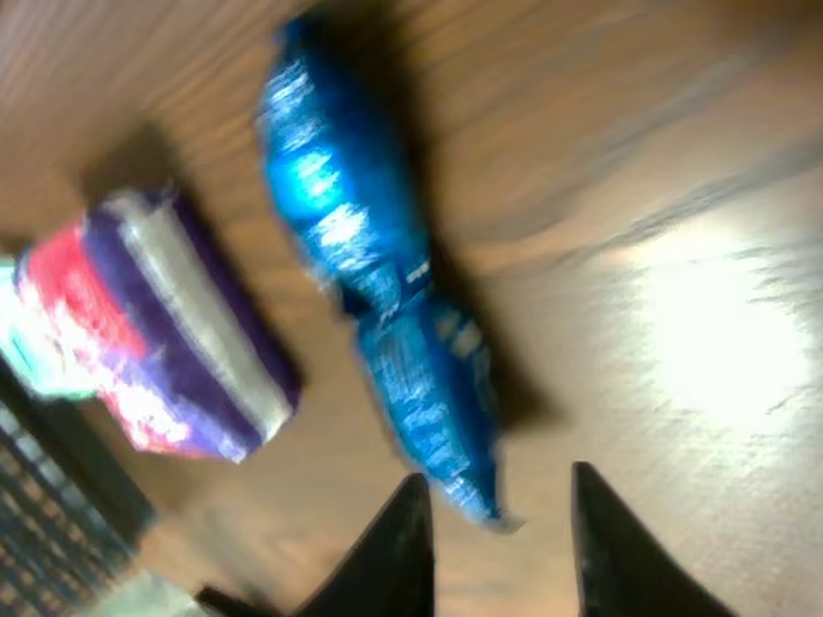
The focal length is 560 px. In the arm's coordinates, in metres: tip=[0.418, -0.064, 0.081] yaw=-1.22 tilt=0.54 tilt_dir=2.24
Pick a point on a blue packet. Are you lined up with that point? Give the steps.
Blue packet: pixel (336, 165)
Spot straight below the gripper: (646, 272)
Gap right in the picture ≈ -0.087 m
Gap up in the picture ≈ 0.025 m
Picture right, in the arm's axes = (cos(yaw), sin(yaw)) = (cos(-1.22), sin(-1.22)) = (0.344, -0.939)
Picture up, in the arm's axes = (-sin(yaw), cos(yaw)) = (0.939, 0.344)
Move = gap right * picture right + gap up * picture up = -0.087 * (0.344, -0.939) + 0.025 * (0.939, 0.344) = (-0.006, 0.090) m
Goal = tip + move = (0.418, -0.064) + (-0.006, 0.090) = (0.412, 0.026) m
Length of the move = sqrt((-0.006)^2 + 0.090^2) = 0.090 m
Lined up (within 0.02 m)? 0.090 >= 0.02, so no
